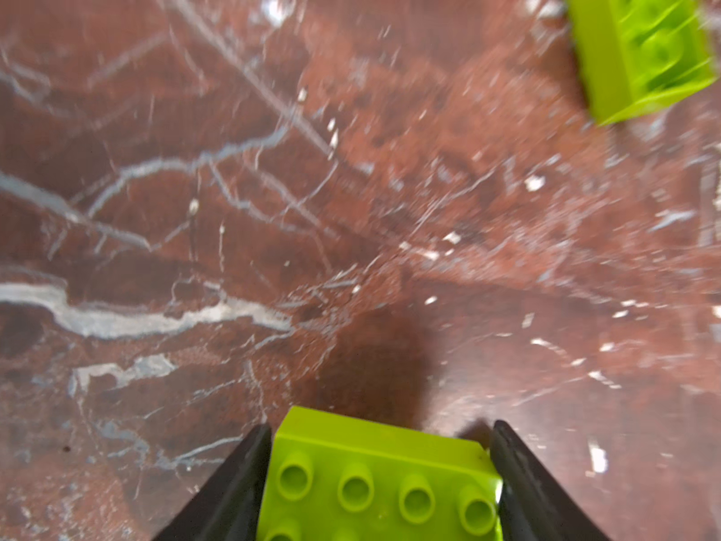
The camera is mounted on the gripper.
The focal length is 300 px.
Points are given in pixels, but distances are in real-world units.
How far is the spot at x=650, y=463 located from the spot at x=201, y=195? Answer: Around 21.6 centimetres.
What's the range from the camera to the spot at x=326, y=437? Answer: Around 8.3 centimetres.
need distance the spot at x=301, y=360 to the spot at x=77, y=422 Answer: Around 8.3 centimetres.
